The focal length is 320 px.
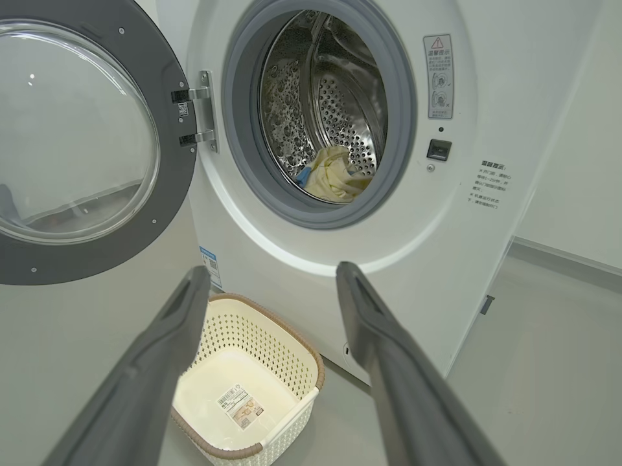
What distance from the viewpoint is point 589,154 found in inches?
32.21

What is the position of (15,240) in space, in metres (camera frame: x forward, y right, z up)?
(0.409, -0.422, -0.011)

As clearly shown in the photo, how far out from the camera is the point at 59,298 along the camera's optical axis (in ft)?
2.602

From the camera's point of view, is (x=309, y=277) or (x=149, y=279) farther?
(x=149, y=279)

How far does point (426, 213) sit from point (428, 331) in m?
0.173

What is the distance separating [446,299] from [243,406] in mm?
402

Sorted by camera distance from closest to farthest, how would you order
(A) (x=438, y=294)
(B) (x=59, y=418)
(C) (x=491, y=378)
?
(A) (x=438, y=294) → (B) (x=59, y=418) → (C) (x=491, y=378)

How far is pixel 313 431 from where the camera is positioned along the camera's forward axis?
561 millimetres

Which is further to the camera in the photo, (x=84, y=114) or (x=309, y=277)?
(x=309, y=277)

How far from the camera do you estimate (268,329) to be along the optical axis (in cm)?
60.9

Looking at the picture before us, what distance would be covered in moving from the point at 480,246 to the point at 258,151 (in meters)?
0.398

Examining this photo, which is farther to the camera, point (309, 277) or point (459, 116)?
point (309, 277)

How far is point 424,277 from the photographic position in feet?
1.434

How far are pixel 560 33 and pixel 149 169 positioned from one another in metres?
0.529

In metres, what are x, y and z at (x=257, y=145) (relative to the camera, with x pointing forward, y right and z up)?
(0.596, -0.100, 0.165)

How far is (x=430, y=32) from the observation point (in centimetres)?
32.6

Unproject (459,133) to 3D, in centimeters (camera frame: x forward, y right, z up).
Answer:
(35.1, 15.3, 10.4)

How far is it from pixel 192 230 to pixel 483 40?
996 millimetres

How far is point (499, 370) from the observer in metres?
0.694

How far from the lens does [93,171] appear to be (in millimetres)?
448

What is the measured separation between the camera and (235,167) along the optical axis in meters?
0.592

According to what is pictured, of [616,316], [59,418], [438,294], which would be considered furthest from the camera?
[616,316]

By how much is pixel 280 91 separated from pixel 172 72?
238 mm
